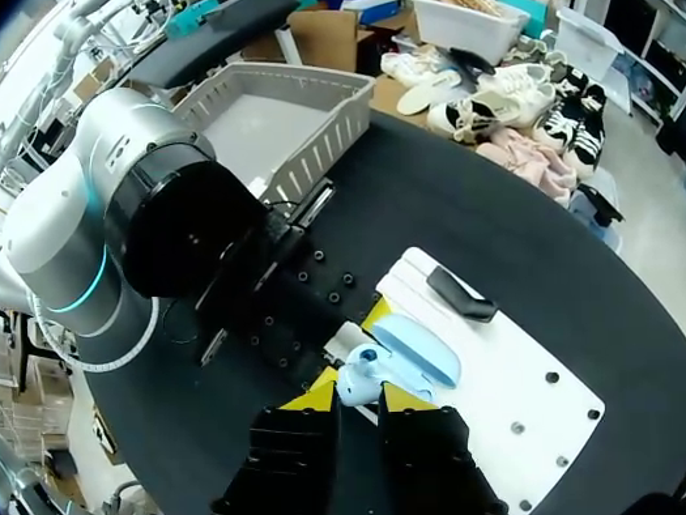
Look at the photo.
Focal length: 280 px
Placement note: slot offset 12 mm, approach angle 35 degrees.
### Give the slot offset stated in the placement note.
12 mm

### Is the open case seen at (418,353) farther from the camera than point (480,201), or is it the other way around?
Point (480,201).

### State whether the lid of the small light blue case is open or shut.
Open

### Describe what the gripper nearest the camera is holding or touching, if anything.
It is holding a small light blue earbud between its yellow-tipped fingers.

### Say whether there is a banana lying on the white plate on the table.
No, there isn't.

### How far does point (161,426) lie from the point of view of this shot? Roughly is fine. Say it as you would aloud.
Two hundred sixty-three millimetres.

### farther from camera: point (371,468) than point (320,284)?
Yep.

